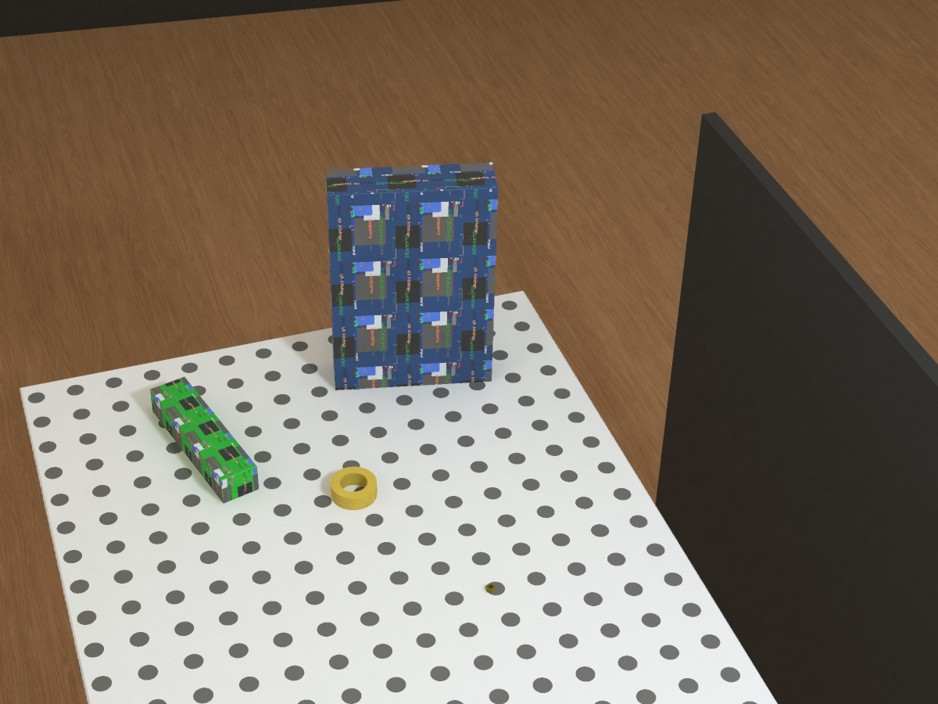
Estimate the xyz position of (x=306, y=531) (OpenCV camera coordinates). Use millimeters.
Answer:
(-186, 204, 1946)

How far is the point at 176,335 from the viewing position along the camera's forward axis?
328.0 centimetres

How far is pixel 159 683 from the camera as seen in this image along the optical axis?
1.769 metres

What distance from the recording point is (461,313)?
208.7 cm

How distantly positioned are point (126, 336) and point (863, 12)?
7.119ft

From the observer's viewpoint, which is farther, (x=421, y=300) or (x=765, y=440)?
(x=765, y=440)

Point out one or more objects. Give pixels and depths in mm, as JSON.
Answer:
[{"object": "box", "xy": [205, 440], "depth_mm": 2009}]

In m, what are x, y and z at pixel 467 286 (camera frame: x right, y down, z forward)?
(-0.001, -0.079, 2.063)

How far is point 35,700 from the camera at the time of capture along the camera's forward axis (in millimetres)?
2580

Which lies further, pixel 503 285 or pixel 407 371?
pixel 503 285

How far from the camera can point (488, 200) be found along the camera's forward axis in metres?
1.989

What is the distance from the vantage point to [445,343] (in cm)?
211.4

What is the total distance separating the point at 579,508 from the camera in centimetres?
198.3

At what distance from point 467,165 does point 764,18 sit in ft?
8.281

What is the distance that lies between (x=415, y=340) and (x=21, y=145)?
6.515 ft

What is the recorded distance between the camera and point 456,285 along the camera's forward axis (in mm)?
2060

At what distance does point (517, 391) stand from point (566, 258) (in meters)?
1.385
